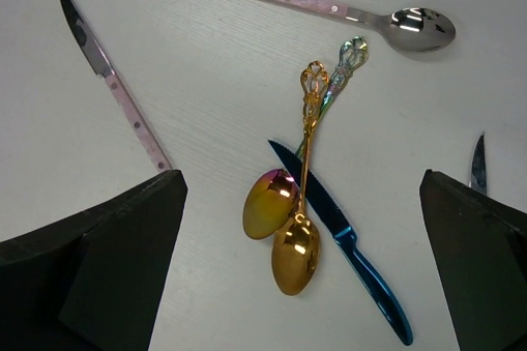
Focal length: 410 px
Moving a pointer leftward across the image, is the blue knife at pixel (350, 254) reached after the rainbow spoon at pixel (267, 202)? no
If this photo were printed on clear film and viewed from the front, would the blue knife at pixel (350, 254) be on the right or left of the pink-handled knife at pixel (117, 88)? right
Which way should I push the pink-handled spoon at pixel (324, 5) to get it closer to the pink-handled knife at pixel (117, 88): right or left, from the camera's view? left
